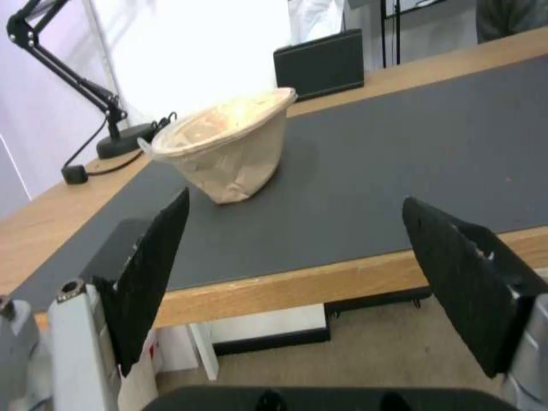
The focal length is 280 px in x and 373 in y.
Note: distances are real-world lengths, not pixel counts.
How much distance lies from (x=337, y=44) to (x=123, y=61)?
62.1 centimetres

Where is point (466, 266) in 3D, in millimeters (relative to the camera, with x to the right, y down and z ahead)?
(61, 14, 87)

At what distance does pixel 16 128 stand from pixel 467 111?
1165 millimetres

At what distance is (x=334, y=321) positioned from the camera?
3.954ft

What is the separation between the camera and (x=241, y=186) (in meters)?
0.30

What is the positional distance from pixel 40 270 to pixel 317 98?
549 mm

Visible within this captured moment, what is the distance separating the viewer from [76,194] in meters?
0.48

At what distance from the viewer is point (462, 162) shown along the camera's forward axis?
270 mm

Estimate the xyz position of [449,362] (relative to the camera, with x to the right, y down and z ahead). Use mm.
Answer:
(615, 406, 958)

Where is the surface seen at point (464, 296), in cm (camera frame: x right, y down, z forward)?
(6.2, 2.2, 8.8)

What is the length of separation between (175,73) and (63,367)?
84.6 cm

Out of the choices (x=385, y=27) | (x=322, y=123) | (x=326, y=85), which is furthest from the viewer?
(x=385, y=27)

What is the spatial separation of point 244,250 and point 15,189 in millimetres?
1027

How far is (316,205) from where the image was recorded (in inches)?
10.81

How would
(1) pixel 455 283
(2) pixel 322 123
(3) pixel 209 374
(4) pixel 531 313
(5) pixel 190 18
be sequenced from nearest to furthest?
(4) pixel 531 313 < (1) pixel 455 283 < (2) pixel 322 123 < (5) pixel 190 18 < (3) pixel 209 374

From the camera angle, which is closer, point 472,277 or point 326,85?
point 472,277

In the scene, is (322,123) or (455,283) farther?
(322,123)

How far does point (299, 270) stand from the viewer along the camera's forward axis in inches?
8.32

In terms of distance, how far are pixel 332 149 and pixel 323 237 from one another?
16.3cm

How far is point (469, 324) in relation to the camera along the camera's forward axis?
0.09 m

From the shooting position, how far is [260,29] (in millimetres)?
756

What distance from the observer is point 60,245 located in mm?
335

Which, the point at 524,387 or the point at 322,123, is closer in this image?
the point at 524,387
